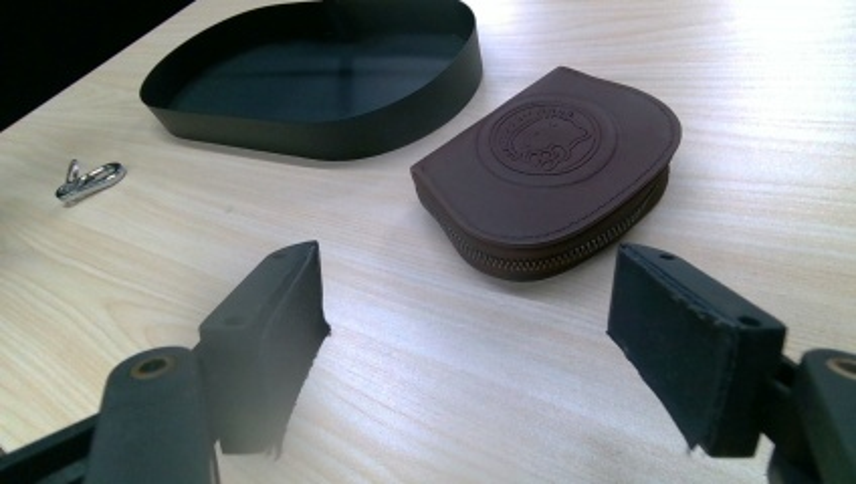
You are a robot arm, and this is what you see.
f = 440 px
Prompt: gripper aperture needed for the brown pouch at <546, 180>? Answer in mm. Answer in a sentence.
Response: From the image, the width of the brown pouch at <546, 180> is estimated at 108 millimeters.

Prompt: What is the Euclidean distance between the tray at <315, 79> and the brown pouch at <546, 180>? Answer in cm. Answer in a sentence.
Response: The estimated distance from the brown pouch at <546, 180> to the tray at <315, 79> is 23.8 centimeters.

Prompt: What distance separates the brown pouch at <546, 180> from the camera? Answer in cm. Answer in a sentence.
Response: The camera is separated from the brown pouch at <546, 180> by 17.9 centimeters.

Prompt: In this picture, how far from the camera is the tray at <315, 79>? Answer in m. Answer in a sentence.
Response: In camera coordinates, the tray at <315, 79> has a depth of 0.345 meters.

